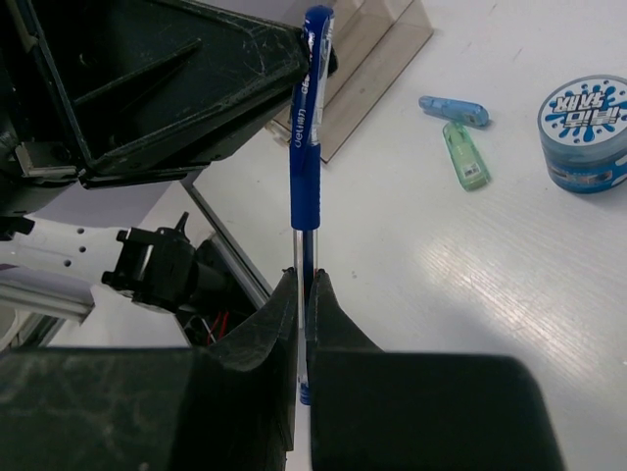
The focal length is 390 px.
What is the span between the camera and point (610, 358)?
0.267 meters

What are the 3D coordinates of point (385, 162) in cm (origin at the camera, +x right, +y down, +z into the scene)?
(7.5, -8.3, 45.4)

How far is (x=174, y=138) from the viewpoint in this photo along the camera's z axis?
0.124 metres

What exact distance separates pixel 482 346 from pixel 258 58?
0.294 meters

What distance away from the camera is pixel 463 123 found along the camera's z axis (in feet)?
1.345

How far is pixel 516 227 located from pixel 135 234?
14.77 inches

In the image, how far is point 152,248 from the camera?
0.404 m

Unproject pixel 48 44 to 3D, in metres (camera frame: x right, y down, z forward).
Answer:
(-0.090, -0.061, 0.125)

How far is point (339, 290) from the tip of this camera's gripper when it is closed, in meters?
0.274

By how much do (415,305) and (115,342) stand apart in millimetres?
506

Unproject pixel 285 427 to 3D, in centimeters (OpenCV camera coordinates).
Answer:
(-0.7, 3.8, 7.4)

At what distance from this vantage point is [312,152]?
12.2 centimetres

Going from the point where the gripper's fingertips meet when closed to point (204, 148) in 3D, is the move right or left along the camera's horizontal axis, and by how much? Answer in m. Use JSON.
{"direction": "left", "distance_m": 0.041}

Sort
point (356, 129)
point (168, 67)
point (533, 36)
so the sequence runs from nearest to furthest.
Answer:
point (168, 67), point (533, 36), point (356, 129)

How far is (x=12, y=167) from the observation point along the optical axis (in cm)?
17.2

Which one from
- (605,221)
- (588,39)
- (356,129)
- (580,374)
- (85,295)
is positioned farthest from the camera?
(85,295)

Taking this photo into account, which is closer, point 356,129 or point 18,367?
point 18,367

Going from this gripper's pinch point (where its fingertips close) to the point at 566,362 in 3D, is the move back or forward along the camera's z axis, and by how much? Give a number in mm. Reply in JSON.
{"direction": "forward", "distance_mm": 131}

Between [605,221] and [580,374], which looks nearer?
[580,374]

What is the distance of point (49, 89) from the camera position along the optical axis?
131 millimetres

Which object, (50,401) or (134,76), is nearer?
(50,401)

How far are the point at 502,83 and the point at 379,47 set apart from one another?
0.665 ft

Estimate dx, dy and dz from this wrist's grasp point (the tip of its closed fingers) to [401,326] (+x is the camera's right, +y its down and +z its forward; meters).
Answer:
(0.080, 0.069, 0.214)

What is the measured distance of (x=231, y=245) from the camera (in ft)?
1.820

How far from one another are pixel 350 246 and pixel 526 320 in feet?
0.628

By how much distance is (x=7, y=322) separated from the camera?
2.858ft

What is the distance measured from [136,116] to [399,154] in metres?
0.354
